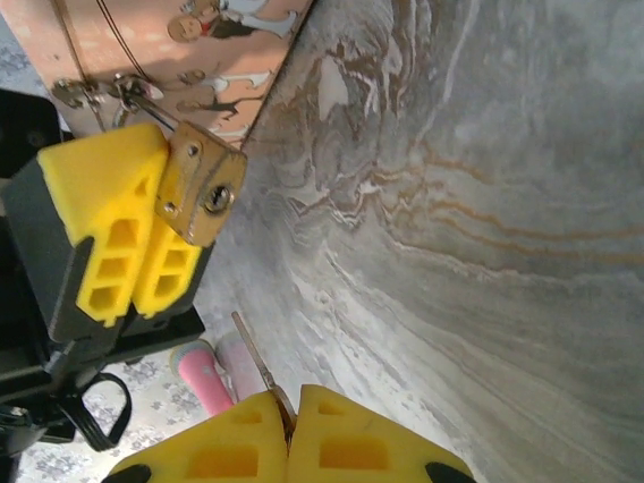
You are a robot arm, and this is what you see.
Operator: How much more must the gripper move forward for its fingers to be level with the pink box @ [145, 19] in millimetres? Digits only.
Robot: 78
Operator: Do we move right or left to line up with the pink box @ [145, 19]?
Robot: left
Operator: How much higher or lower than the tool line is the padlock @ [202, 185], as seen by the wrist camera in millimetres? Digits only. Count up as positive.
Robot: 35
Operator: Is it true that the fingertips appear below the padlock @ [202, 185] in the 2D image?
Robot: yes
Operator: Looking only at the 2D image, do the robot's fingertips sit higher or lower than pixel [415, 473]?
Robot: higher
